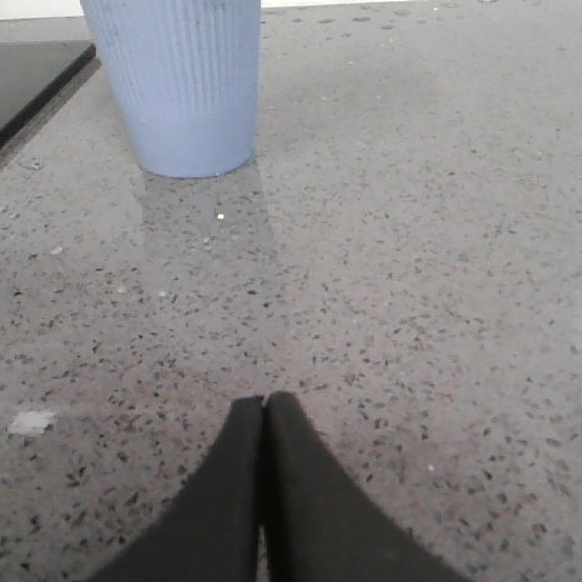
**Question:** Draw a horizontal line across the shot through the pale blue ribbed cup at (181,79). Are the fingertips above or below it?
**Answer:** below

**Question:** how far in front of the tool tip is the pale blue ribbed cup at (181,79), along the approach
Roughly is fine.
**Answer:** about 6 inches

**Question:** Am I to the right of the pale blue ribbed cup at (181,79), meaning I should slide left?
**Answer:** yes

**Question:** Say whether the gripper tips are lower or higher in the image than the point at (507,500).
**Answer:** higher

